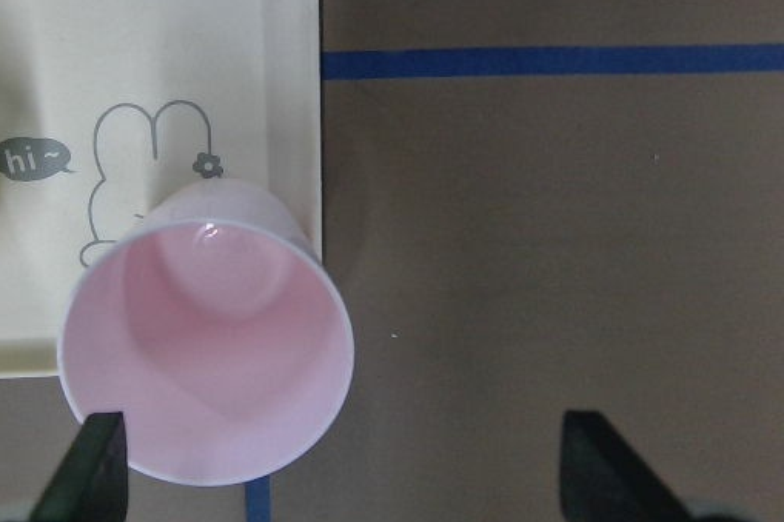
Gripper needs to go left or right to reach the pale pink plastic cup? Answer in JSON. -> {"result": "left"}
Gripper needs to go left or right to reach the tray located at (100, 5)? Answer in JSON. -> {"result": "left"}
How far ahead of the fingertips, along the approach axis, is the pale pink plastic cup in inches? Answer in JSON. -> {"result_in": 4.1}
Quick one: in the hand's frame, is the tray up or down from the tool line, and how far in inches? Answer in JSON. Positive means down. -> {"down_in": -4.1}
In the direction the fingers point, how far is the tray ahead of the jaws in inches? Answer in JSON. -> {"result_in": 3.8}
